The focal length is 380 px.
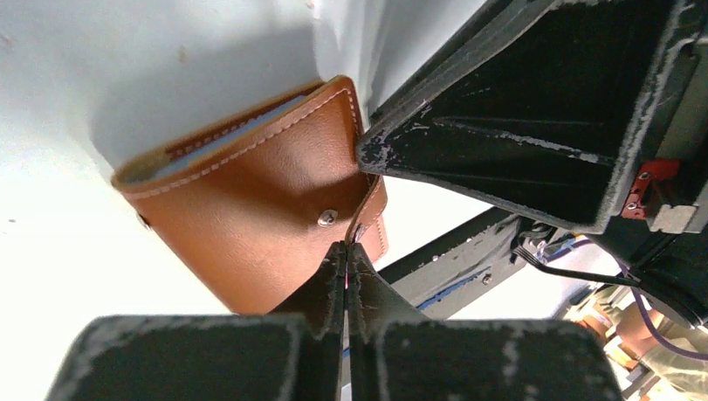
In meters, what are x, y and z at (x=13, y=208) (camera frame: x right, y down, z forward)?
(-0.094, 0.002, 0.102)

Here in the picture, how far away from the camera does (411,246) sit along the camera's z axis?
245mm

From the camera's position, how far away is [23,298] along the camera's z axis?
120 millimetres

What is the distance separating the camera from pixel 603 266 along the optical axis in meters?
0.542

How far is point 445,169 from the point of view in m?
0.128

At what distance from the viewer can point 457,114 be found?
11.4 centimetres

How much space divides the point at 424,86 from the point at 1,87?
10.6cm

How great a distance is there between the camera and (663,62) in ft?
0.259

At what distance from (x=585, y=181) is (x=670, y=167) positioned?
0.019m

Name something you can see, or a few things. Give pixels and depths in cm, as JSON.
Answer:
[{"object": "brown leather folding wallet", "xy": [250, 212], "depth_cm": 12.9}]

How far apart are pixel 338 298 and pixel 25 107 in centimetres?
8.9

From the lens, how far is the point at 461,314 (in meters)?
0.374

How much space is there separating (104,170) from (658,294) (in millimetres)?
378

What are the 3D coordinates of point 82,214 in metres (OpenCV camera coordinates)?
(-0.083, 0.004, 0.114)

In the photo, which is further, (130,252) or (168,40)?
(130,252)

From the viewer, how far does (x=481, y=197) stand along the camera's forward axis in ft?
0.406

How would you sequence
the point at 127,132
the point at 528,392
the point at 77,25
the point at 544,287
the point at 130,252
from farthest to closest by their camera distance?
the point at 544,287 > the point at 130,252 > the point at 127,132 > the point at 77,25 > the point at 528,392

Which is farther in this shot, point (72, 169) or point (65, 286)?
point (65, 286)
